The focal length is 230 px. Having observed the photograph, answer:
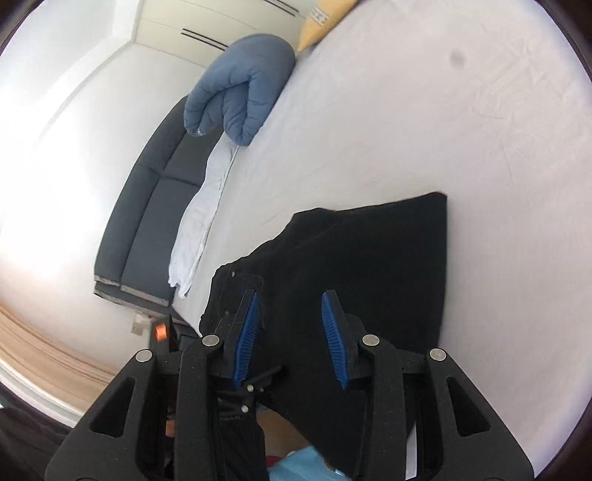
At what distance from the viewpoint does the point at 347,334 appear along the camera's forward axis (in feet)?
0.26

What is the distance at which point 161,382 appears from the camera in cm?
5.7

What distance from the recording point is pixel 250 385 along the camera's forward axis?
0.702 feet

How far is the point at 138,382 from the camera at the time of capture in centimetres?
4.9

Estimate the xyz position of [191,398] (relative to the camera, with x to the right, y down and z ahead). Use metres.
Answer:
(-0.028, 0.042, 0.048)

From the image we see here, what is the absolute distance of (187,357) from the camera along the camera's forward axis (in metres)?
0.06

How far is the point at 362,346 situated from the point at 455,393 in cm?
3.8

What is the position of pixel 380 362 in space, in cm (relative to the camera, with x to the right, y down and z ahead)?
(2.7, 3.7, 6.3)

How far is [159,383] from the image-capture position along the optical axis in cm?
5.6

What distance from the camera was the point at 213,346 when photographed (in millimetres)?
71

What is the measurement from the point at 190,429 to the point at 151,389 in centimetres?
2.2

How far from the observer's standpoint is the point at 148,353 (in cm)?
6.2

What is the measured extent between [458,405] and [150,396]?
0.10m

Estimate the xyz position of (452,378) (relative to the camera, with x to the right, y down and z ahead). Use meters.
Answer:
(0.051, 0.043, 0.052)

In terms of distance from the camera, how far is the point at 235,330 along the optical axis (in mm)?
81

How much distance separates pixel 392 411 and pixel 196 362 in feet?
0.20
